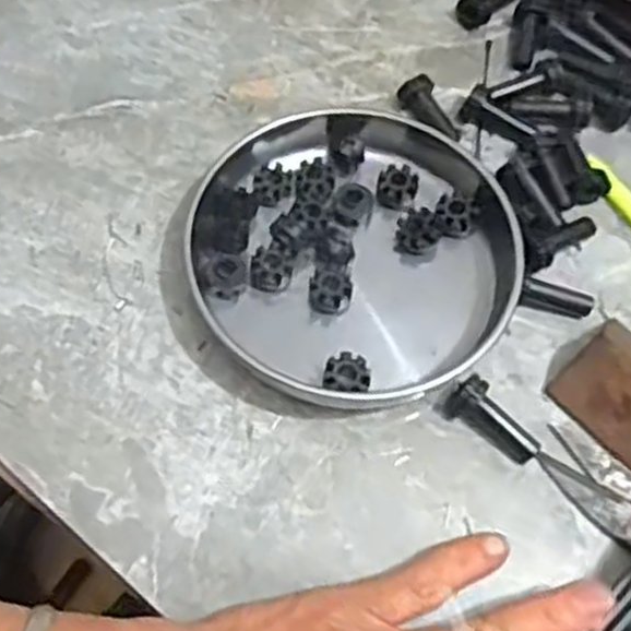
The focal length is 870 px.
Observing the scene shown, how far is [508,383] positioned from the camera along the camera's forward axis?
0.387 meters

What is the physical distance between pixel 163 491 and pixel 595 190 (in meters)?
0.238

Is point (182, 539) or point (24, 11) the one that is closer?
point (182, 539)

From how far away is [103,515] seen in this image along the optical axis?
0.349 m

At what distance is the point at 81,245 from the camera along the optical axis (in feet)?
1.295

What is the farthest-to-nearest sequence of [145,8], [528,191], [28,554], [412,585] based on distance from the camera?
1. [28,554]
2. [145,8]
3. [528,191]
4. [412,585]

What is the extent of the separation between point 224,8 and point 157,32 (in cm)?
4.0

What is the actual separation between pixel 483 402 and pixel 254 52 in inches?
8.41

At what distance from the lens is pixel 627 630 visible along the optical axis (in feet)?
1.092

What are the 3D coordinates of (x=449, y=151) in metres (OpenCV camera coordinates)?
(0.063, -0.079, 0.419)

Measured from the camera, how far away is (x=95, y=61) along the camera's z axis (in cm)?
43.6

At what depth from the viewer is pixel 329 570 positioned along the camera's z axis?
0.353 m

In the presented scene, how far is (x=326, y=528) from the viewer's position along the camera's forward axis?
0.357 m

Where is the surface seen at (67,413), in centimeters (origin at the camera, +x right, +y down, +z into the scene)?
(-10.4, 4.0, 36.3)

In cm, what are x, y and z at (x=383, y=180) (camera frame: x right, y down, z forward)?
(3.1, -6.4, 40.9)

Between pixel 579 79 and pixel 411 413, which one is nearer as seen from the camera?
pixel 411 413

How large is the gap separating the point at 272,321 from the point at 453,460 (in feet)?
0.308

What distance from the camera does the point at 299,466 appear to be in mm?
363

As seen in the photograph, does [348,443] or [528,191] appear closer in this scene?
[348,443]

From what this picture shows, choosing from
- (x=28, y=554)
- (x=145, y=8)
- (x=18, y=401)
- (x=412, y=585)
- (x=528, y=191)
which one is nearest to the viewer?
(x=412, y=585)

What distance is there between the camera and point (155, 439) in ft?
1.191

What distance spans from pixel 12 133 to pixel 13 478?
0.557 feet

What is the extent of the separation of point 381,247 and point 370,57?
0.111 metres
